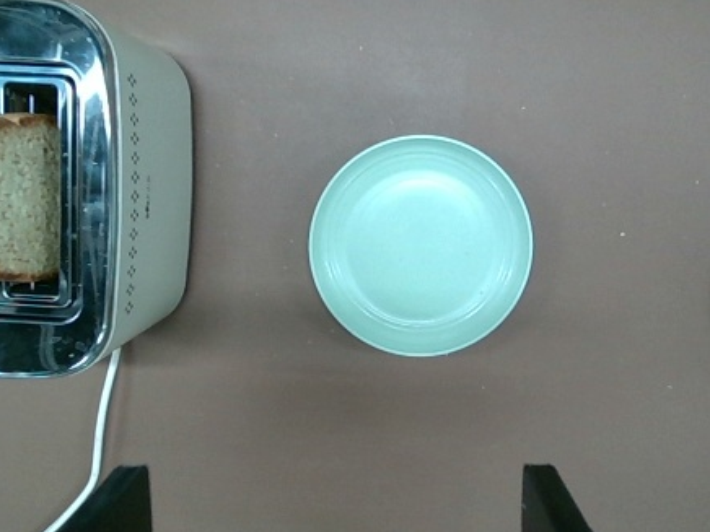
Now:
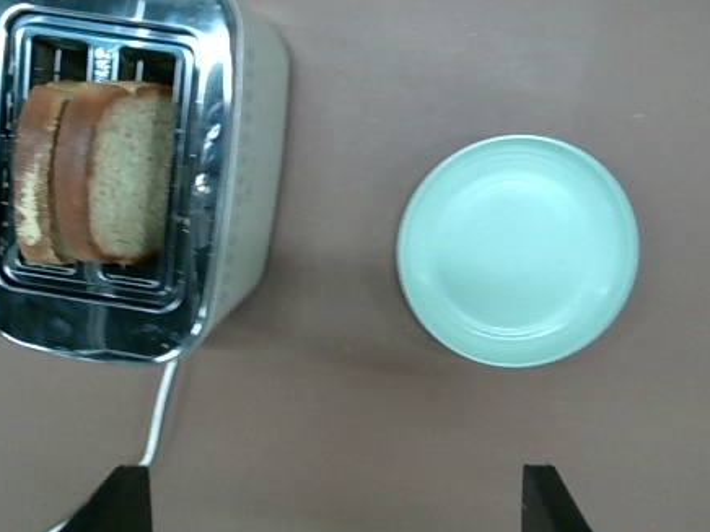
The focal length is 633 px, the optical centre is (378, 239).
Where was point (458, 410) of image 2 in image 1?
[386, 404]
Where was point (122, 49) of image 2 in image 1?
[7, 85]
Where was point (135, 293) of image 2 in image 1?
[39, 309]
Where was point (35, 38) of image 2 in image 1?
out of view
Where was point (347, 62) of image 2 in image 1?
[247, 84]
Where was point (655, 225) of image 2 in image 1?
[552, 209]
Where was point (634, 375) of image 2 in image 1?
[550, 354]
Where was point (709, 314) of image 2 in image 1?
[613, 290]
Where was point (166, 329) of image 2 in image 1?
[71, 339]
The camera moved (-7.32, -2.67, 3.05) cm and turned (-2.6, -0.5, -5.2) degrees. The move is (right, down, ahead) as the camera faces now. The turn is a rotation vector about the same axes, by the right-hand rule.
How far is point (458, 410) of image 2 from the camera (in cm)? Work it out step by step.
In image 1: (386, 404)
Lens distortion: small
Corrected for the turn = (386, 404) rotated by (2.6, 0.5, 5.2) degrees = (378, 374)
Disparity in x = 378 - 458 = -80 px
Pixels from centre = 378 - 378 = 0 px
Depth = (focal length * move right - pixels from centre * move ahead) / disparity = (633 * (-7.32) - 0 * 3.05) / (-80) = (-4633.56 - 0) / (-80) = -4633.56 / (-80) = 57.9 cm
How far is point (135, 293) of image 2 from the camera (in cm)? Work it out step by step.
In image 1: (39, 309)
Lens distortion: small
Corrected for the turn = (39, 309) rotated by (2.6, 0.5, 5.2) degrees = (43, 249)
Disparity in x = 43 - 135 = -92 px
Pixels from centre = 43 - 378 = -335 px
Depth = (focal length * move right - pixels from centre * move ahead) / disparity = (633 * (-7.32) - (-335) * 3.05) / (-92) = (-4633.56 - (-1021.75)) / (-92) = -3611.81 / (-92) = 39.3 cm
